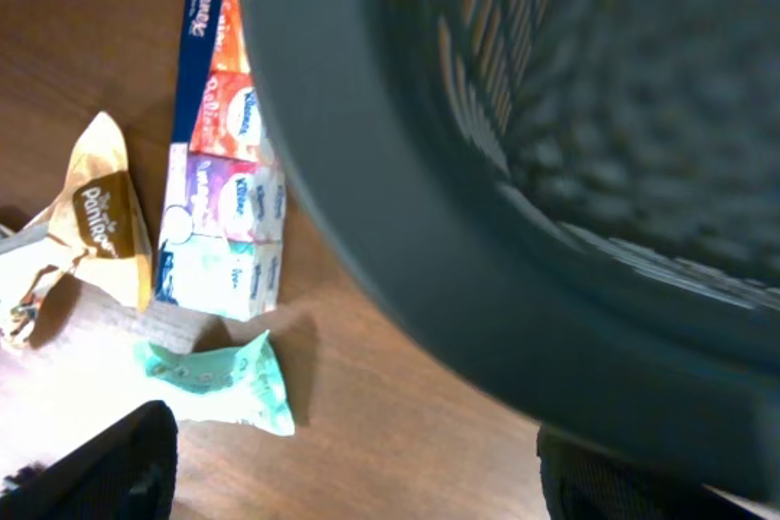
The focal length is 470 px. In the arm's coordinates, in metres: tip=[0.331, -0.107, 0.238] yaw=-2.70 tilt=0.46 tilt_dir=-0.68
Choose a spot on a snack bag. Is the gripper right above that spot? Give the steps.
Snack bag: pixel (83, 240)
Where the gripper would land: (449, 293)
Offset right in the picture ≈ -0.270 m
Offset up in the picture ≈ 0.034 m
Picture right, in the arm's axes = (cos(yaw), sin(yaw)) = (cos(-2.70), sin(-2.70)) = (-0.904, -0.427)
Picture up, in the arm's axes = (-sin(yaw), cos(yaw)) = (0.427, -0.904)
Move = offset right × picture right + offset up × picture up = -0.270 × (-0.904, -0.427) + 0.034 × (0.427, -0.904) = (0.259, 0.085) m
New position = tip + move = (0.331, -0.107) + (0.259, 0.085) = (0.590, -0.022) m
Length of the move = √(0.259² + 0.085²) = 0.273 m
Lined up (within 0.02 m)? 0.273 ≥ 0.02, so no
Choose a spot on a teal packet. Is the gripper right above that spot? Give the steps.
Teal packet: pixel (218, 384)
Where the gripper would land: (449, 293)
Offset right in the picture ≈ -0.159 m
Offset up in the picture ≈ -0.067 m
Picture right, in the arm's axes = (cos(yaw), sin(yaw)) = (cos(-2.70), sin(-2.70)) = (-0.904, -0.427)
Picture up, in the arm's axes = (-sin(yaw), cos(yaw)) = (0.427, -0.904)
Move = offset right × picture right + offset up × picture up = -0.159 × (-0.904, -0.427) + (-0.067) × (0.427, -0.904) = (0.115, 0.128) m
New position = tip + move = (0.331, -0.107) + (0.115, 0.128) = (0.446, 0.021) m
Length of the move = √(0.115² + 0.128²) = 0.172 m
Lined up (within 0.02 m)? 0.172 ≥ 0.02, so no
